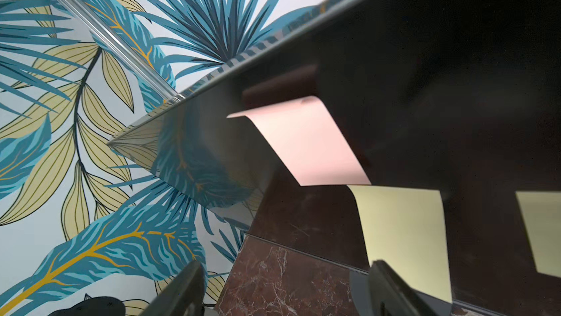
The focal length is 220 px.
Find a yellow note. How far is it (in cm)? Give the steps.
Location: (400, 214)
Edge pixels: (366, 247), (445, 239)
Span in pixels = √((445 - 366)² + (247 - 239)²) = 79 px
Actual span ≈ 5.4 cm
Depth = focal length × actual span / span in pixels = 220 × 5.4 / 79 = 15.0 cm
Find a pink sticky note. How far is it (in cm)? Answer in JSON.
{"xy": [295, 124], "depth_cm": 11.9}
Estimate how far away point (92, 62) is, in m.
0.63
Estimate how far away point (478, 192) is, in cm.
10.5
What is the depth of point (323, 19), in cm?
7.2
